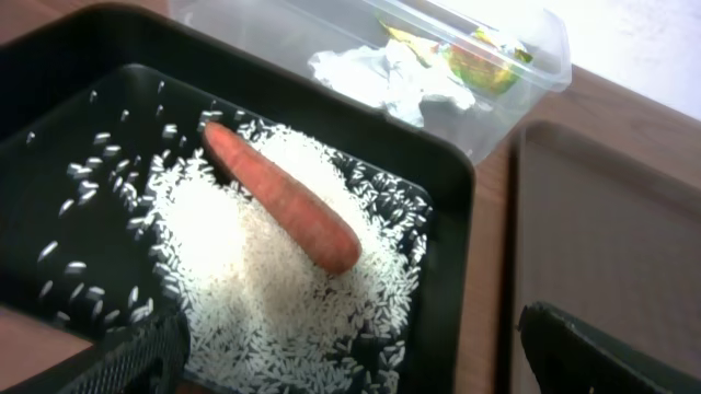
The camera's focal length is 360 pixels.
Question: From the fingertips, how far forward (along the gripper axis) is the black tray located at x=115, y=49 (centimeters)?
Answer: ~19.5 cm

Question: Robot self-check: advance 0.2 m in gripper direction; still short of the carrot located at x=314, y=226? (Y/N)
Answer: N

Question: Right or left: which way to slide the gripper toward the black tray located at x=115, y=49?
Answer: Left

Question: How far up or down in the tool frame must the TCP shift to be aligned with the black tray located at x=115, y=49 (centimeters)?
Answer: Up by 5.7 cm

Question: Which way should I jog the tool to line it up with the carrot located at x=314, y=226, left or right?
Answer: Left

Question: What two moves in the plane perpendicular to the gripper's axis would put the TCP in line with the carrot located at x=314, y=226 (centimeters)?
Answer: Left by 2.0 cm, then down by 2.4 cm

